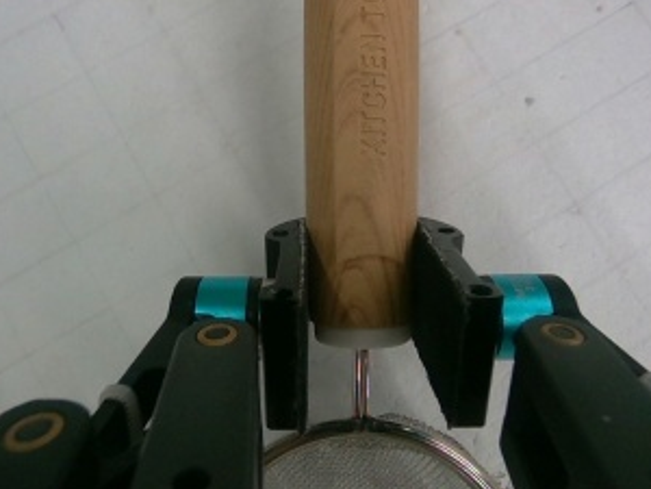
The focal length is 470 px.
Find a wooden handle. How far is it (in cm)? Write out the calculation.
Position in the image: (359, 11)
Endpoints: (307, 164), (415, 164)
Apparent span = 415 − 307 = 108 px
True span ≈ 2.2 cm
Distance = focal length × true span ÷ apparent span = 470 × 2.2 ÷ 108 = 9.6 cm
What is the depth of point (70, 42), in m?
0.131
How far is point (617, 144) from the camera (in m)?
0.131
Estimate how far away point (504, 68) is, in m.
0.132
